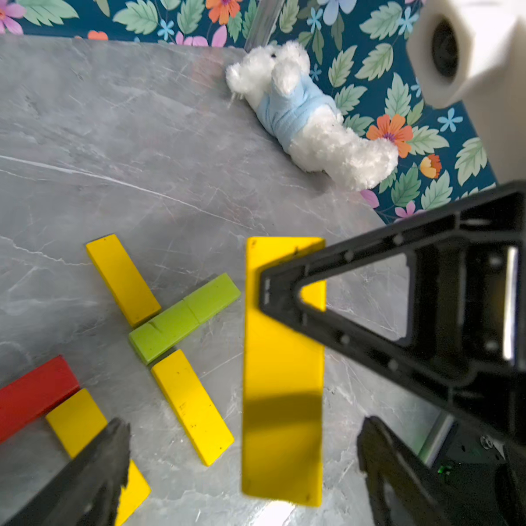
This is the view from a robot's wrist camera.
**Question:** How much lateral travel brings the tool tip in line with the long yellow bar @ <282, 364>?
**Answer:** 1.1 centimetres right.

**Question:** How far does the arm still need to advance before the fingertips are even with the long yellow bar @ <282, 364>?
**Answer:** About 1.8 centimetres.

